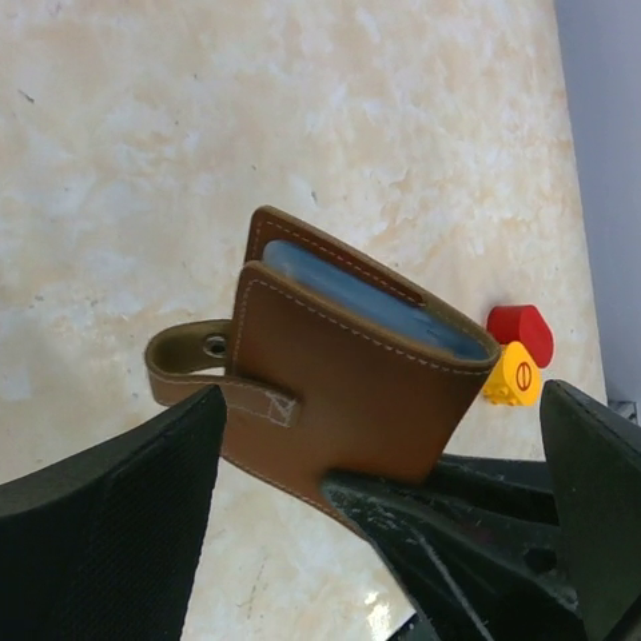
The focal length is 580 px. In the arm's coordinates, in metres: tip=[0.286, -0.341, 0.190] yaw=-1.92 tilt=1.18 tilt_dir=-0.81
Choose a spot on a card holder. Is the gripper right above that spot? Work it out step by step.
Card holder: at (346, 382)
Spot straight below the gripper: (295, 392)
Offset right in the image: about 0.005 m
Offset up in the image: about 0.003 m
Image right, in the arm's axes = (cos(yaw), sin(yaw)) = (cos(-1.92), sin(-1.92)) = (-0.342, -0.940)
Image up, in the arm's axes = (-sin(yaw), cos(yaw)) = (0.940, -0.342)
Move = offset right * image right + offset up * image up = 0.005 * (-0.342, -0.940) + 0.003 * (0.940, -0.342) = (0.001, -0.006) m
Goal = tip + move = (0.286, -0.341) + (0.001, -0.006) = (0.287, -0.347) m
Distance to move = sqrt(0.001^2 + (-0.006)^2) = 0.006 m
Lined up (within 0.02 m)? 0.006 < 0.02, so yes
